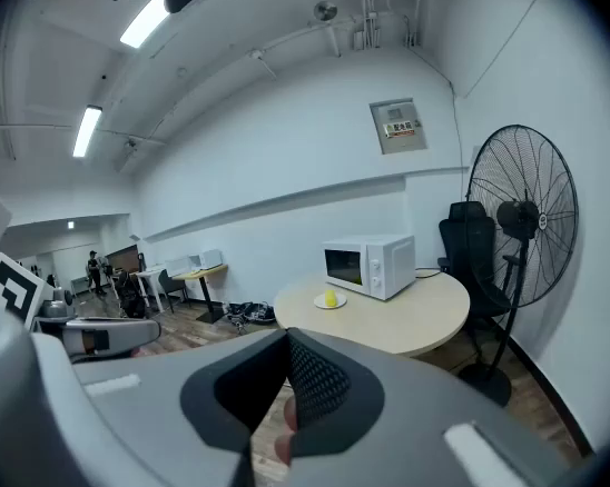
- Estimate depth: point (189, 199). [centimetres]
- Somewhere near 221.9 centimetres.
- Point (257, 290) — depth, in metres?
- About 2.238 metres.
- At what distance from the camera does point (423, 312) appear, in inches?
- The depth is 21.5 inches.
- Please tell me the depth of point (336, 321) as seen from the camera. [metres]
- 0.608 metres, roughly.
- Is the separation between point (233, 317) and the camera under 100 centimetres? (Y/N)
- N.
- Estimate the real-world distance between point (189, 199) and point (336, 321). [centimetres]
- Roughly 268.8 centimetres.
